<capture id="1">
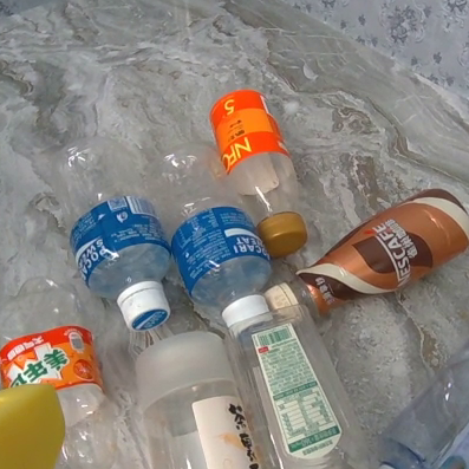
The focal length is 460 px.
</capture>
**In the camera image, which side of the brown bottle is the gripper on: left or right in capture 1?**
Left

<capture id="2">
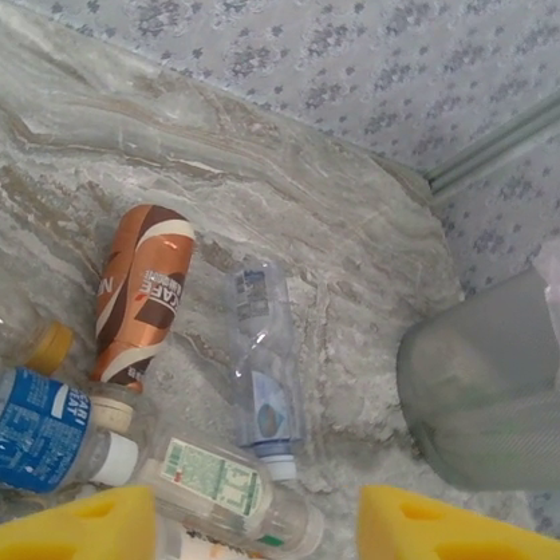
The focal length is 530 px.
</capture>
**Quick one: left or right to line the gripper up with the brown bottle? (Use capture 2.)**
Left

